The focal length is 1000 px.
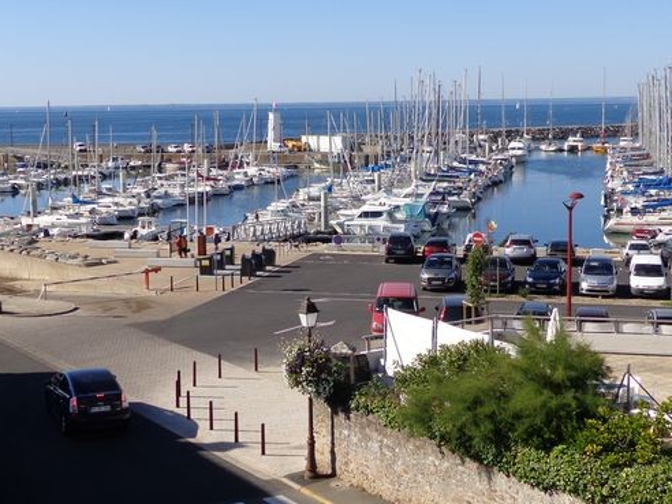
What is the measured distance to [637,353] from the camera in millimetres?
23851

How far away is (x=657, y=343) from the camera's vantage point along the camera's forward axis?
2379 centimetres

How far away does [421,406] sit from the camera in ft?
53.0

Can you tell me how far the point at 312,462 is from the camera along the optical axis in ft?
60.0

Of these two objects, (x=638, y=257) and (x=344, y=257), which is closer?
(x=638, y=257)

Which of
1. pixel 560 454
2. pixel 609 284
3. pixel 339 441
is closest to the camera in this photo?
pixel 560 454

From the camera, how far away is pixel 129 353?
92.3 feet

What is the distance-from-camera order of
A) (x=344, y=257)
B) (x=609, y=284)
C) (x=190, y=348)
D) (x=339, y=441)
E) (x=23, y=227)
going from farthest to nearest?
(x=23, y=227)
(x=344, y=257)
(x=609, y=284)
(x=190, y=348)
(x=339, y=441)

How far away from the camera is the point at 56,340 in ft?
98.9

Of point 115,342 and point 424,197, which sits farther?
point 424,197

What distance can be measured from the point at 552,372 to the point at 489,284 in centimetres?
2034

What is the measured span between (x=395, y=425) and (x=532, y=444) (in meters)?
3.01

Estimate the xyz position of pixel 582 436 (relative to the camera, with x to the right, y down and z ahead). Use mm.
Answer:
(3445, 2575, 14181)

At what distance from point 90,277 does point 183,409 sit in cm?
2072

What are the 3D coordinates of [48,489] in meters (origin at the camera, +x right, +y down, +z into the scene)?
(-5.12, 4.23, 17.83)

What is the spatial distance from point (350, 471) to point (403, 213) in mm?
45635

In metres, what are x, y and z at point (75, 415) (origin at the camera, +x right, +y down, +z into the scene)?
(-5.28, 3.32, 20.30)

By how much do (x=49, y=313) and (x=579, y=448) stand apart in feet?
80.0

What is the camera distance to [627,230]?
6825 centimetres

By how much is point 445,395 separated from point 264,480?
14.7 feet

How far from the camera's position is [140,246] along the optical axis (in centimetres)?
5086

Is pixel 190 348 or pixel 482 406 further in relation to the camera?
pixel 190 348

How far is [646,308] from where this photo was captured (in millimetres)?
32819
